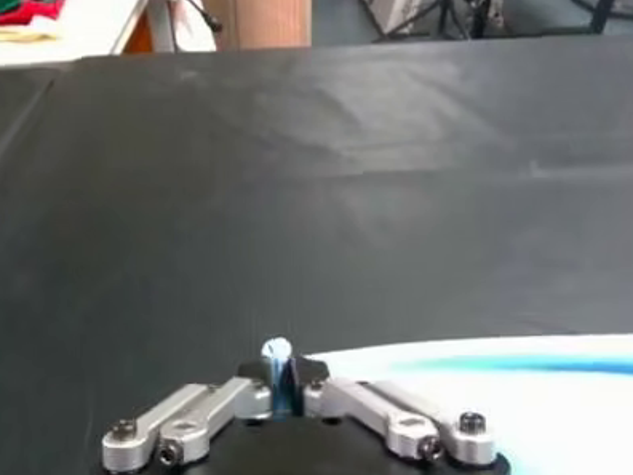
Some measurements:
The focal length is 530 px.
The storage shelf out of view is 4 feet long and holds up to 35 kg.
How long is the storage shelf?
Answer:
The storage shelf is 4 feet long.
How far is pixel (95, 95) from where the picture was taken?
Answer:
16.2 inches
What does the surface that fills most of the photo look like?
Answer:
It is a broad, flat, dark surface with faint creases and a slight sheen.
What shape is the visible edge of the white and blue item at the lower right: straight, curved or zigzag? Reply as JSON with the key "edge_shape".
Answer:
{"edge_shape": "curved"}
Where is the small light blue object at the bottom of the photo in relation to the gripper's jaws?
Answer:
Between the gripper's jaws
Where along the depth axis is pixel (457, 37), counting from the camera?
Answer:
89.8 inches
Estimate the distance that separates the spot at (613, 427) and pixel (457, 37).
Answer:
90.9 inches
